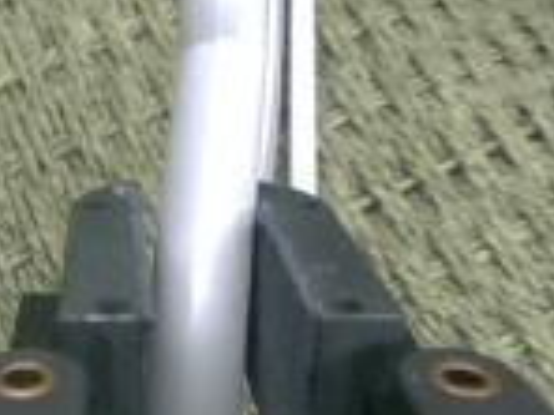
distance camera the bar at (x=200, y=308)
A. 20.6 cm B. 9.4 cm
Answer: B
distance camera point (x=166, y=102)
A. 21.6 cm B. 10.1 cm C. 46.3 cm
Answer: A
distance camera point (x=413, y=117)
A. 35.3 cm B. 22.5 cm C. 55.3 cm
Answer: B
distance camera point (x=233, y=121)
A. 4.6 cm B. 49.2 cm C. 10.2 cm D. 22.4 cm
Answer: C
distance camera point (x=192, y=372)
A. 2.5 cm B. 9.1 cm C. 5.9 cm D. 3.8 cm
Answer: B
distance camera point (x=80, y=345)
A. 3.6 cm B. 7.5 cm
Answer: B
